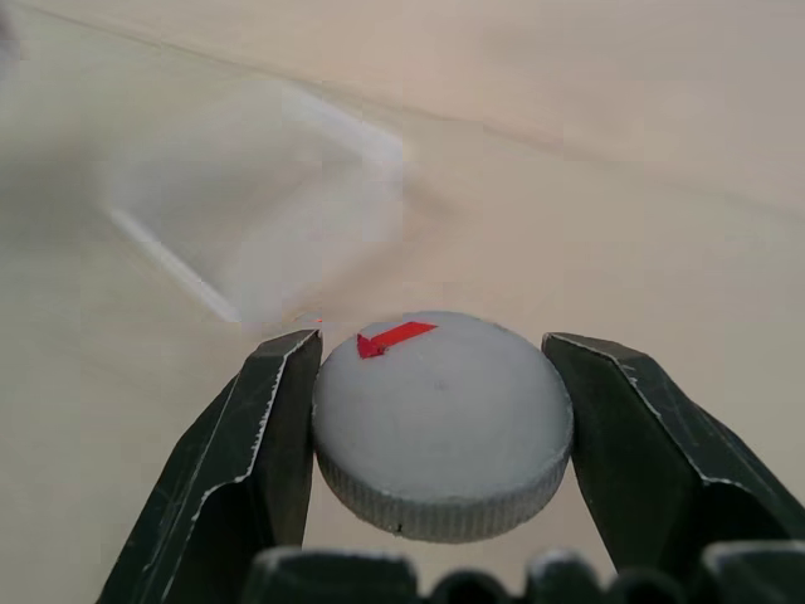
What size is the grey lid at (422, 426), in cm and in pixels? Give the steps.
Real size ≈ 4.3 cm
Opposite edges: (313, 426), (571, 426)
Size in pixels = 571 - 313 = 258 px
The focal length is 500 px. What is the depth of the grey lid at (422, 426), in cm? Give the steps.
Depth = focal length * real size / size in pixels = 500 * 4.3 / 258 = 8.3 cm
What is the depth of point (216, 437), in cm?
6.3
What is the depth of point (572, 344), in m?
0.088
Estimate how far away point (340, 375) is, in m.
0.091
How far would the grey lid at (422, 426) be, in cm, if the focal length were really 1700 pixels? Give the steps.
Depth = focal length * real size / size in pixels = 1700 * 4.3 / 258 = 28.3 cm
